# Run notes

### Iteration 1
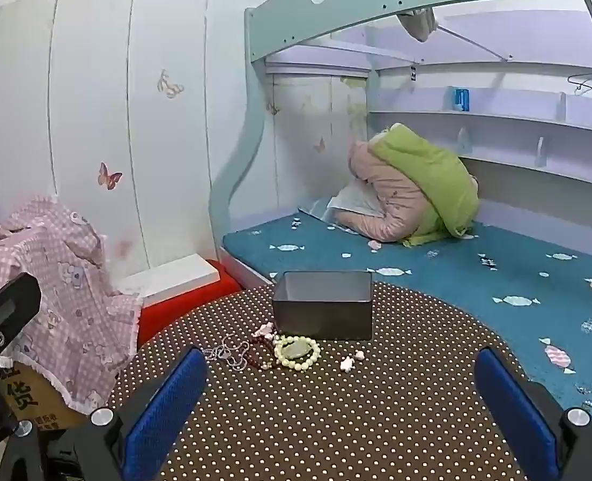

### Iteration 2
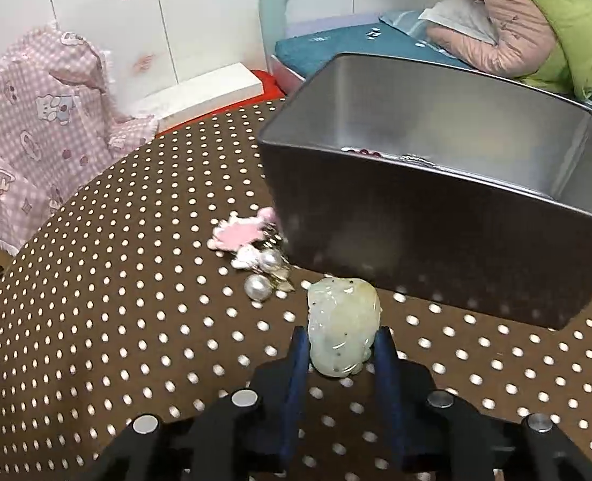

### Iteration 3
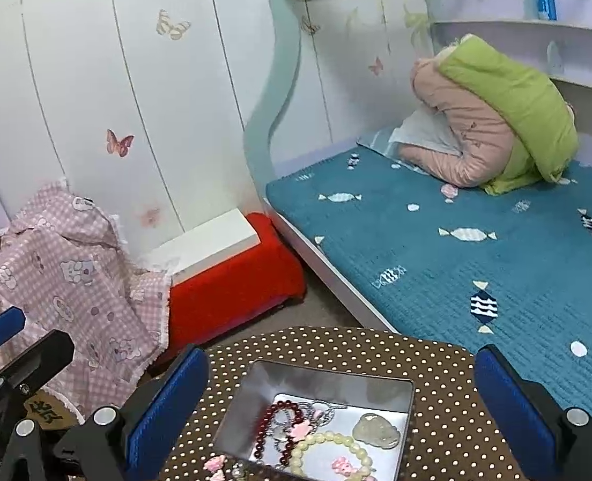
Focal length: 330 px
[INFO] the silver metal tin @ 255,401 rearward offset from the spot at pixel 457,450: 6 centimetres
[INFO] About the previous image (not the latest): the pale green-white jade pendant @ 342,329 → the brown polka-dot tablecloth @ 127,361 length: 10 centimetres
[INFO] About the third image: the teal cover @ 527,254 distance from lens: 73 centimetres
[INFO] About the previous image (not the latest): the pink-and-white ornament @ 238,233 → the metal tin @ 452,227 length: 10 centimetres
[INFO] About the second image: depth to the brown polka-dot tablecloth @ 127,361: 13 centimetres
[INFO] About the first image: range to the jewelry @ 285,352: 44 centimetres
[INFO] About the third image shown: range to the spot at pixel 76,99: 102 centimetres
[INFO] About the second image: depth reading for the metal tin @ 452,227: 10 centimetres
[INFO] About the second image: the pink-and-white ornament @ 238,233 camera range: 16 centimetres
